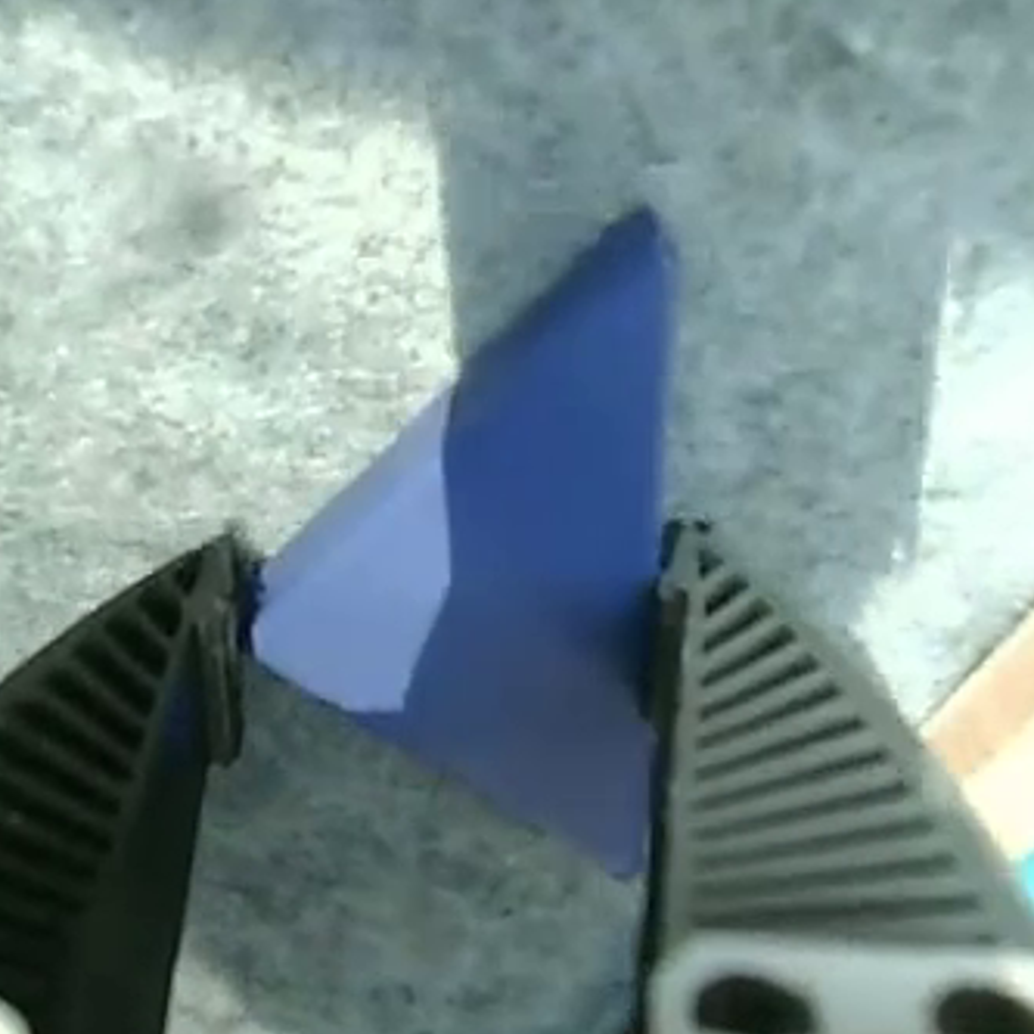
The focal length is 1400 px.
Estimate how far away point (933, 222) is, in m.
0.102
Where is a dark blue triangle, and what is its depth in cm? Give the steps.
Position in the image: (504, 551)
Endpoints: (308, 523), (658, 543)
Size in the image = √((658 - 308)² + (543 - 523)²) = 351 px
True size ≈ 2.8 cm
Distance from the camera = focal length · true size / size in the image = 1400 · 2.8 / 351 = 11.2 cm
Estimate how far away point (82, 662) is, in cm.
10.7
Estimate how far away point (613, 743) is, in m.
0.118
